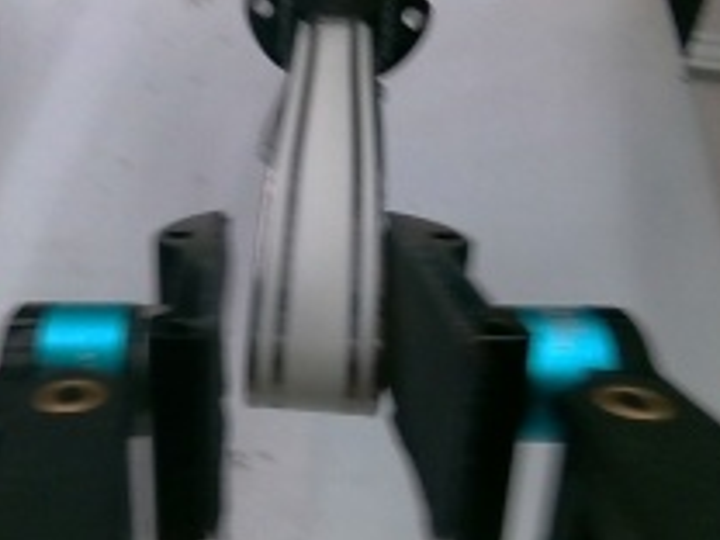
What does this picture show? A blurry close-up of two black gripper fingers on either side of a long pale object with dark lengthwise stripes, over a light surface.
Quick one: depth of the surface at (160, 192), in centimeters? Looks like 28.4 centimeters.
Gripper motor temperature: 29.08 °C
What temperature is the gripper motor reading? 29.08 °C
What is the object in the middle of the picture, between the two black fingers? A long pale bar-like object with dark stripes
